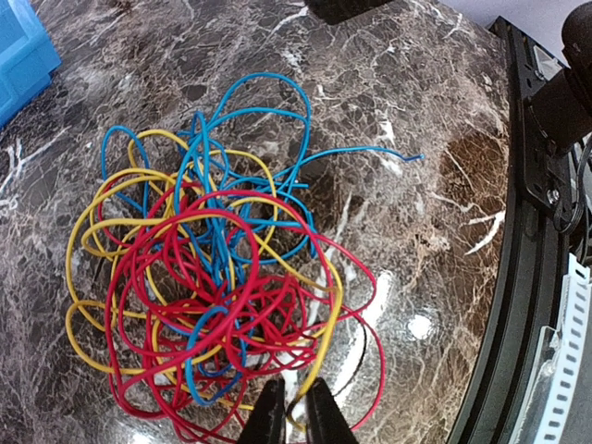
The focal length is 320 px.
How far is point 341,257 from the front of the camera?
0.568 ft

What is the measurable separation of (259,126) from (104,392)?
0.181 metres

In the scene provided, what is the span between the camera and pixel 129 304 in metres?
0.149

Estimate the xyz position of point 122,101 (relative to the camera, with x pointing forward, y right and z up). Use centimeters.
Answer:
(18.7, -11.4, 8.4)

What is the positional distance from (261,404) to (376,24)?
0.305 meters

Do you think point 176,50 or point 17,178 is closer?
point 17,178

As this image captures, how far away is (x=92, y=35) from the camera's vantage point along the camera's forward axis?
20.5 cm

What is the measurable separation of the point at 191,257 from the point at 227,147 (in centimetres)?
7.3

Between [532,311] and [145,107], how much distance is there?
0.308 meters

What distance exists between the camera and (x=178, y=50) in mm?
207

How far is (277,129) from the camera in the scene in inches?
7.64

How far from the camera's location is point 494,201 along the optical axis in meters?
0.203

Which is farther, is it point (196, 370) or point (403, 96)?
point (403, 96)

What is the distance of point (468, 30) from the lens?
279mm

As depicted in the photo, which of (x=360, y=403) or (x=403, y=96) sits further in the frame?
(x=403, y=96)

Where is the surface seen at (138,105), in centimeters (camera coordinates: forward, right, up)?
(18.7, -10.1, 7.9)

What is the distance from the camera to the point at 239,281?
151 millimetres
